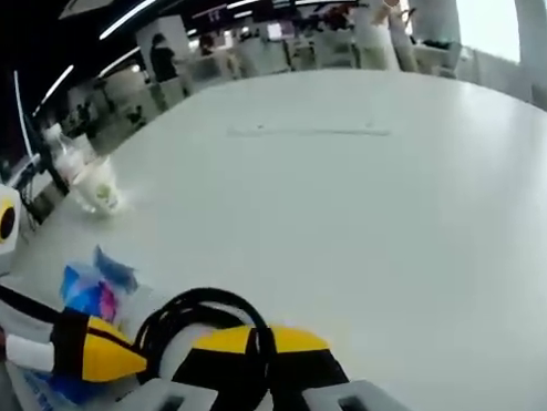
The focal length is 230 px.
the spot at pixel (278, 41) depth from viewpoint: 267.3 centimetres
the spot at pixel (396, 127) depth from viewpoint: 33.6 centimetres
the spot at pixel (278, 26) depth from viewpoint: 252.2 centimetres
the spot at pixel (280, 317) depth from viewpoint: 15.5 centimetres
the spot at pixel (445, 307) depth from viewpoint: 12.7 centimetres
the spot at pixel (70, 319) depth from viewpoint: 10.2 centimetres
